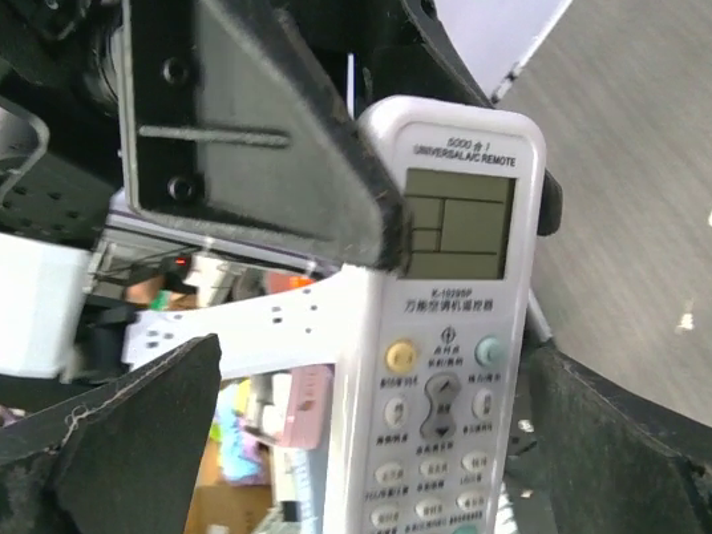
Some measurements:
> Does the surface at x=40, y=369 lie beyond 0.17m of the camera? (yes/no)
Yes
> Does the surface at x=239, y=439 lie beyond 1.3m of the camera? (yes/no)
Yes
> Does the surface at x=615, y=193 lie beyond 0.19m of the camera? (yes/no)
Yes
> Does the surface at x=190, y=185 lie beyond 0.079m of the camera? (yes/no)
Yes
